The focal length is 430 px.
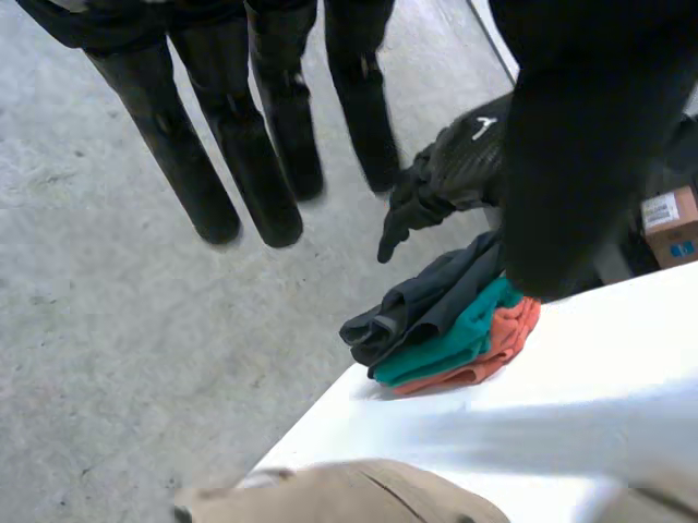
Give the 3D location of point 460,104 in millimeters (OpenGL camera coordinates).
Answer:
(457, 666, -1760)

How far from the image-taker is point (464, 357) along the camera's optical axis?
52.9cm

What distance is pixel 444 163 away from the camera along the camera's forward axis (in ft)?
0.91

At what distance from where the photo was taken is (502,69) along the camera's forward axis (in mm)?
2203

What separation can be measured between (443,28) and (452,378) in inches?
69.57

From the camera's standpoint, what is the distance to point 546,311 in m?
0.63

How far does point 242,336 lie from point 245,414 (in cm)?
13.8

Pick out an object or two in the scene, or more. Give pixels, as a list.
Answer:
- cardboard box (671, 224)

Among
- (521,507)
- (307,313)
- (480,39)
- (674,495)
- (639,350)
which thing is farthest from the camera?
(480,39)

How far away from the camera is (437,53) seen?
175.1 centimetres

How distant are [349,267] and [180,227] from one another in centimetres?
41.0

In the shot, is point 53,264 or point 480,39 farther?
point 480,39

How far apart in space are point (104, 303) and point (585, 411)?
651mm

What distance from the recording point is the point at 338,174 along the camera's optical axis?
112.0 cm

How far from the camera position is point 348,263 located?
104.0cm

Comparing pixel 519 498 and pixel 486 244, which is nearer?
pixel 519 498

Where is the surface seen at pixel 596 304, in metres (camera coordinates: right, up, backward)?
(0.326, -0.052, -0.564)

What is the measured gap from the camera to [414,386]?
0.61 metres
